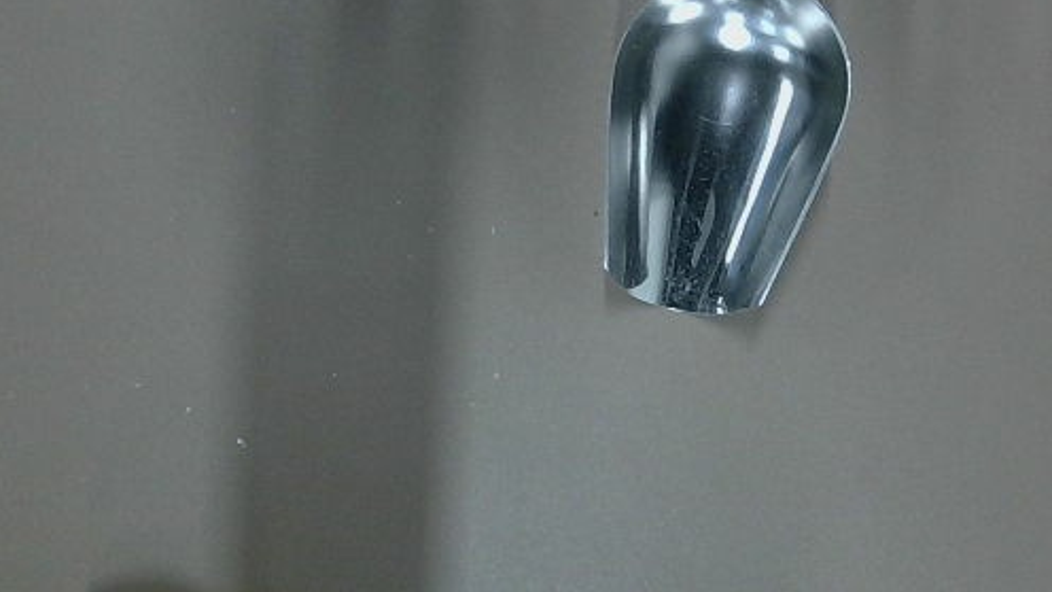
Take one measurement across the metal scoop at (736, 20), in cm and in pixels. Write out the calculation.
True size ≈ 8.0 cm
Endpoints: (650, 3), (841, 41)
Apparent size = sqrt((841 - 650)^2 + (41 - 3)^2) = 195 px
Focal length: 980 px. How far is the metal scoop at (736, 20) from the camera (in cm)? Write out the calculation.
Depth = focal length * true size / apparent size = 980 * 8.0 / 195 = 40.2 cm
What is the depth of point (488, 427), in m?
0.43
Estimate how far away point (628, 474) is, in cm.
43.5
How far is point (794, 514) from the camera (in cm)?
43.7
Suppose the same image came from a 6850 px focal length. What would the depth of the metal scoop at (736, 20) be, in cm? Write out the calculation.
Depth = focal length * true size / apparent size = 6850 * 8.0 / 195 = 281.0 cm
